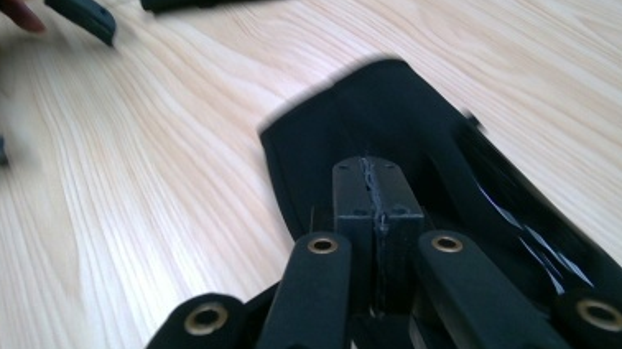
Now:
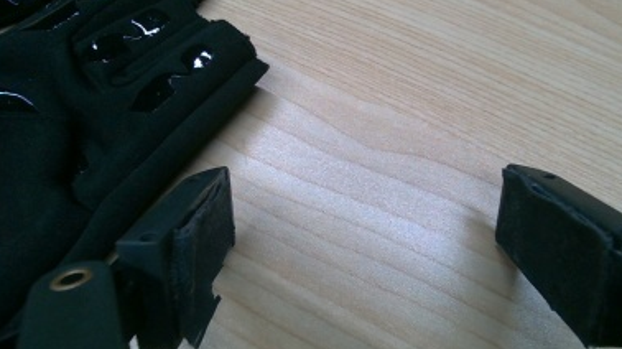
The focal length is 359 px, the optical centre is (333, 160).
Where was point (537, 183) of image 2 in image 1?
on the gripper
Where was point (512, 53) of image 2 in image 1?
out of view
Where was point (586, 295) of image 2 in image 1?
on the gripper
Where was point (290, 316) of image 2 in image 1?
out of view
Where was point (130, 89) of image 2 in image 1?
out of view
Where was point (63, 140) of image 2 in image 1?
out of view
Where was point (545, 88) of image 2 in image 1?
out of view
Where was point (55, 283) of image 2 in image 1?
on the gripper
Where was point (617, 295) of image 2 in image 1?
on the gripper
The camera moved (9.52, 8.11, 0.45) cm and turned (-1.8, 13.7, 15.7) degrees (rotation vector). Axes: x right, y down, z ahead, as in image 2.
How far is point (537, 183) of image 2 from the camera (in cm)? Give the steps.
Same point in image 1: it moves with the camera, so can't triangulate
Depth ≈ 7.5 cm
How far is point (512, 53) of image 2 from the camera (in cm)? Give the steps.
Same point in image 1: out of view, so can't triangulate
Depth ≈ 13.9 cm
